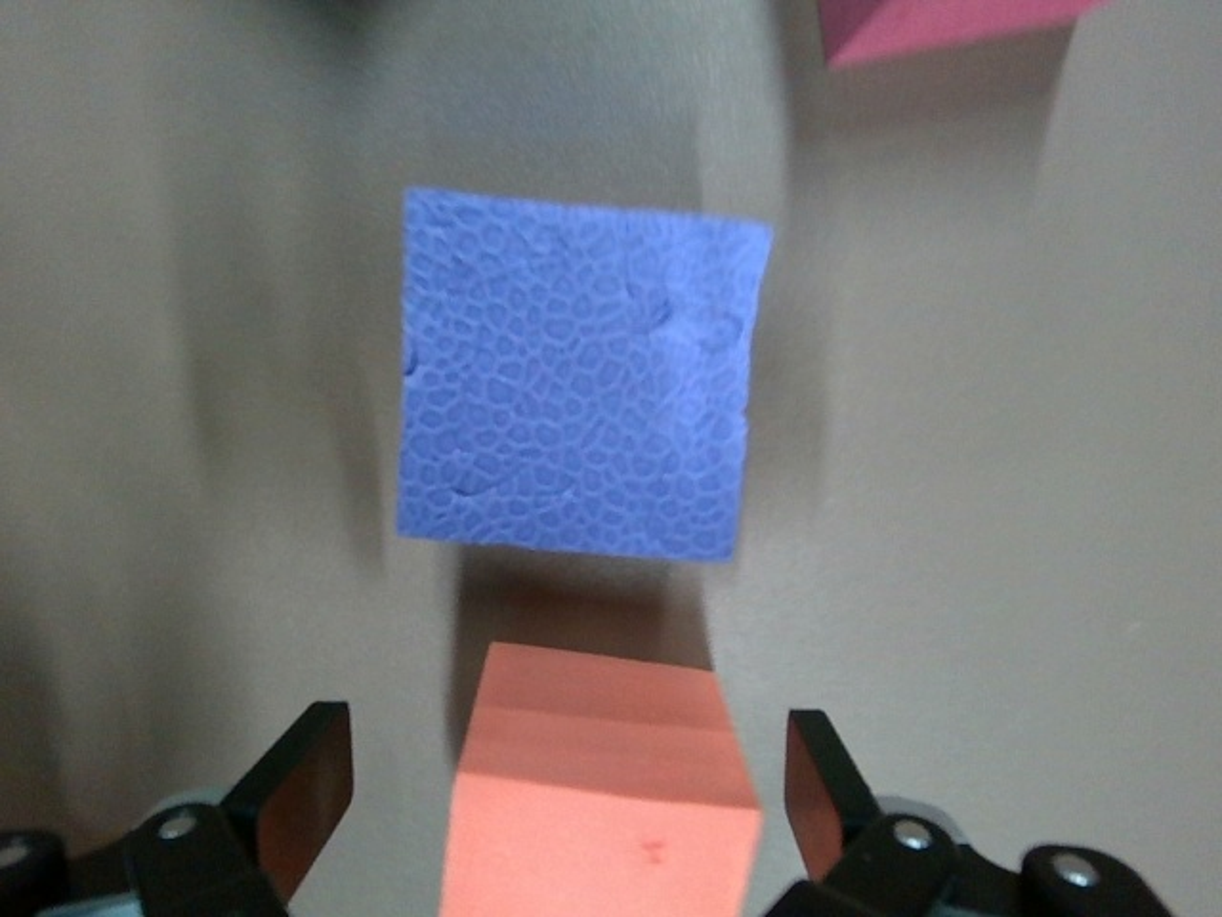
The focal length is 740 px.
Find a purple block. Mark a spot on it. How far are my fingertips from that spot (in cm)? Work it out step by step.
Where the fingertips would meet: pixel (570, 746), depth ≈ 16.4 cm
Purple block: pixel (575, 373), depth ≈ 12.6 cm
Ahead = object depth - fingertip depth = 12.6 - 16.4 = -3.8 cm
Right of the fingertips ≈ 0.3 cm
Down from the fingertips ≈ -7.8 cm
Distance = √(ahead² + right² + down²) = √((-3.8)² + 0.3² + (-7.8)²) = 8.7 cm
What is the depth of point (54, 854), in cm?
9.7
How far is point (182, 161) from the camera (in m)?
0.173
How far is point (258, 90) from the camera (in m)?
0.170
